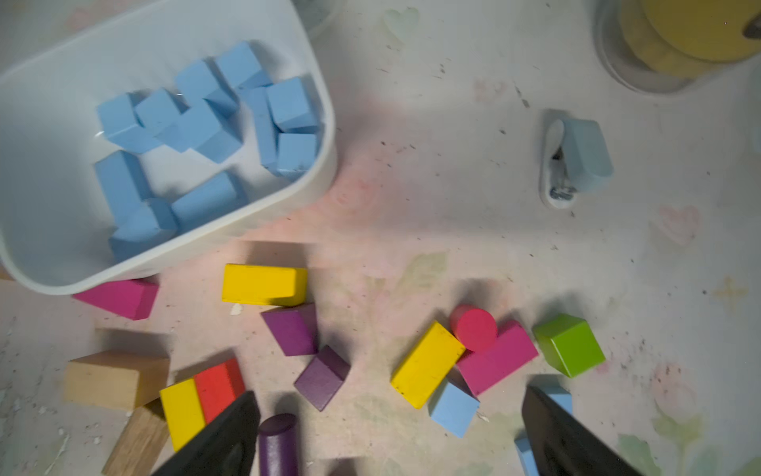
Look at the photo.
How big is the gap between the gripper tips and the white plastic tray located at (128, 55) in cm? Return JSON.
Answer: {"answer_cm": 31.3}
Hey, is the blue brick located at (120, 174) within 10cm of your fingertips right now? Return JSON.
Answer: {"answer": false}
Relative to the gripper, where exactly is the blue cube located at (125, 131): left/right, above/below, ahead/behind in cm? Return JSON. Positive means right and up and forward.
Answer: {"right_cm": -22.4, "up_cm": 6.8, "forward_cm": 18.1}
how much do we shift the wrist sideways to center the fingers on the pink block located at (487, 365)
I need it in cm. Return JSON. Count right as positive.
Answer: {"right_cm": 8.0}
I need to center on the green cube located at (566, 341). Shift left or right? Return JSON.
Answer: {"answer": "right"}
From the tips of the fingers, how far forward along the approach axis is the pink block located at (487, 365) in cm? Return JSON.
Answer: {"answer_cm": 8.8}
